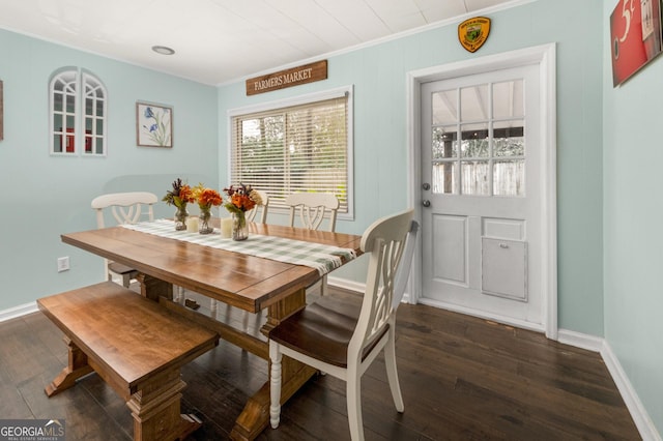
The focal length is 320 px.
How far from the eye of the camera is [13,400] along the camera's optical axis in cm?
161

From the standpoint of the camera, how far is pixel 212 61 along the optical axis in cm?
330

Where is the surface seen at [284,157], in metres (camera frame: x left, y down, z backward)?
(0.54, -0.71, -3.66)

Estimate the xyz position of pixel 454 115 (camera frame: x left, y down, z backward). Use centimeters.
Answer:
(-100, -86, -261)

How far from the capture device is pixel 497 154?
2.45 m

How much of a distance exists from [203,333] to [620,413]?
196 cm

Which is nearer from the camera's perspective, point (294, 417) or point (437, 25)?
point (294, 417)

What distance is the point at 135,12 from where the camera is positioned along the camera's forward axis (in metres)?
2.32

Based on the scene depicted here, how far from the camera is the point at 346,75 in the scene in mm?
3041

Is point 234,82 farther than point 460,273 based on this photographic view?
Yes

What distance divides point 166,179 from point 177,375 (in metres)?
2.84

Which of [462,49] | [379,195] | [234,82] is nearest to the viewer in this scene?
[462,49]

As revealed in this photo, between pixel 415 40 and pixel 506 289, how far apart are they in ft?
6.93

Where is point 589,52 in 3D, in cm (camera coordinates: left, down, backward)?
(-162, -105, -200)

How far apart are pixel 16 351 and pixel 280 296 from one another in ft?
7.08

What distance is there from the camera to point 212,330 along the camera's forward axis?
157 cm

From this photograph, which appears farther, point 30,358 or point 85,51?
point 85,51

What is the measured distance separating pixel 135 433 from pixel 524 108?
291 cm

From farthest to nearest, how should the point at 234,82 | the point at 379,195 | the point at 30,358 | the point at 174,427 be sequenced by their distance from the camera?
the point at 234,82 → the point at 379,195 → the point at 30,358 → the point at 174,427

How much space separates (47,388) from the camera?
1668mm

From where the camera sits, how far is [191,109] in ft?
12.6

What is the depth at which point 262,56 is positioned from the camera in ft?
10.5

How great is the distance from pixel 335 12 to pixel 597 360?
9.52 feet
